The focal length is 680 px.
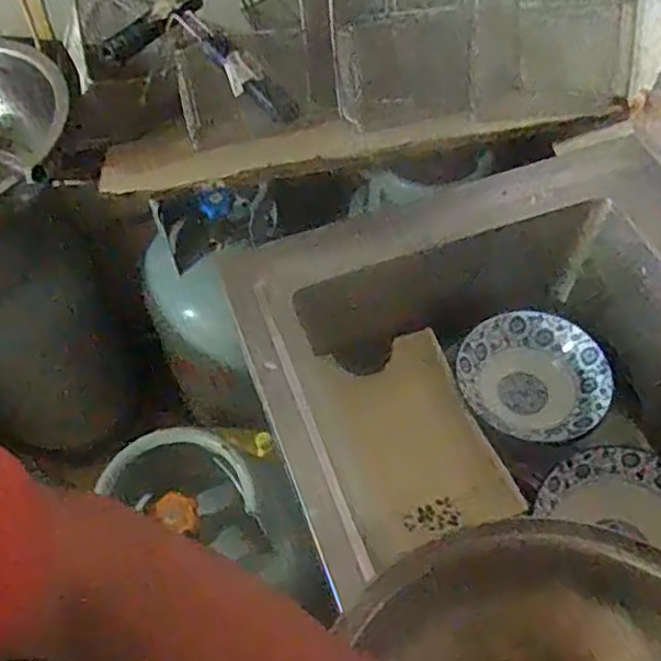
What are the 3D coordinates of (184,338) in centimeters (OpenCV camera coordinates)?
(-25.9, 1.4, 118.0)

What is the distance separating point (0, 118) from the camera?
1037 mm

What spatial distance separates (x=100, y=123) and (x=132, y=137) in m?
0.051

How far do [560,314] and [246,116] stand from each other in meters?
0.541

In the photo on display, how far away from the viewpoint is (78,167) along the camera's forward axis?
1076mm

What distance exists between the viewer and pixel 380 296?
912mm

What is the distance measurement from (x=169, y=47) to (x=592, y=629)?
2.808ft

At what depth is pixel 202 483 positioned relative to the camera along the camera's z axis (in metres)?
0.901

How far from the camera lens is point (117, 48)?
936 millimetres

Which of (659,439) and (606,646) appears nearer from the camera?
(606,646)

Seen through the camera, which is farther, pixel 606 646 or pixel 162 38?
pixel 162 38

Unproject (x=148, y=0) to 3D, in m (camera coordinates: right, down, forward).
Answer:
(-0.285, -0.507, 1.052)

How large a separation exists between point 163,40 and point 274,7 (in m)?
0.241

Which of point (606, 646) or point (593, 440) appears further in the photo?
point (593, 440)

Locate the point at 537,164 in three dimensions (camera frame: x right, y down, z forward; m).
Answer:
(0.262, -0.212, 0.905)

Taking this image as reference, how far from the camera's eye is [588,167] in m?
0.908

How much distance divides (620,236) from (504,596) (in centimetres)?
51.8

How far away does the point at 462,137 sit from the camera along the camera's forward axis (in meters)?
0.929

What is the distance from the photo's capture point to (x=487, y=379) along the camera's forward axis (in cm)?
94.6

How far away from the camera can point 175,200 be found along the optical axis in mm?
1041

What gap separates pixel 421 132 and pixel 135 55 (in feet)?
1.344
